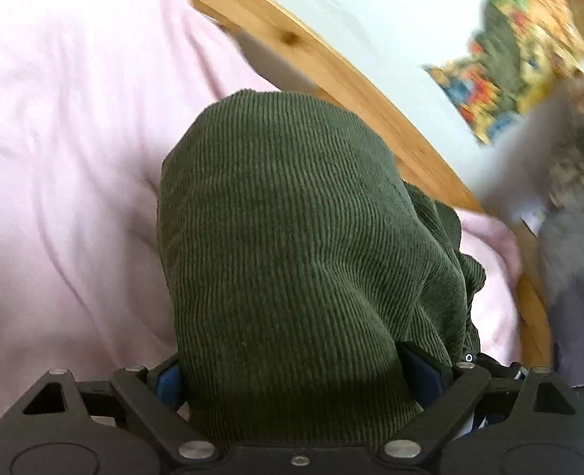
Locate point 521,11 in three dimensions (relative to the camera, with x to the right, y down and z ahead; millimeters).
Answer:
(400, -414, 430)

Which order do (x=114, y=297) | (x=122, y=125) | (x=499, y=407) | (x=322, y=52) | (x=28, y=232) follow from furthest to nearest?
(x=322, y=52) → (x=122, y=125) → (x=114, y=297) → (x=28, y=232) → (x=499, y=407)

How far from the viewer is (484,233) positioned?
2.135 ft

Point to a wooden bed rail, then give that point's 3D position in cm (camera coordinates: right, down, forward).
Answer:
[343,77], at (7.2, -22.8, 46.4)

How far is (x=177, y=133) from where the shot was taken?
0.320 metres

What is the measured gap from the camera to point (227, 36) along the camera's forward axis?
397 mm

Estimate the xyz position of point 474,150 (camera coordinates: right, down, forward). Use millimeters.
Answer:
(377, -188, 651)

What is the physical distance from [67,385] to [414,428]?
90mm

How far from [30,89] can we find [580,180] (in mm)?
795

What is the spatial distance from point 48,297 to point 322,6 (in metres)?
0.500

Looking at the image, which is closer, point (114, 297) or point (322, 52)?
point (114, 297)

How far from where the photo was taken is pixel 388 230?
0.427ft

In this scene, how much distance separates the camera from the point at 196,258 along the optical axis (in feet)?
0.425

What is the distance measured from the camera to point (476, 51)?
49.7 cm

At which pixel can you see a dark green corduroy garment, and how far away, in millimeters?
[297,241], 120 millimeters

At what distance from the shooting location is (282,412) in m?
0.106

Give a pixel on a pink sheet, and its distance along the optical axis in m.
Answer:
(39, 152), 0.190 m

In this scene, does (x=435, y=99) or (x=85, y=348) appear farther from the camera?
(x=435, y=99)

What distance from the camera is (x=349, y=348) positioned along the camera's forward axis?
0.108 metres

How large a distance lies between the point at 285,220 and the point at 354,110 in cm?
43.1
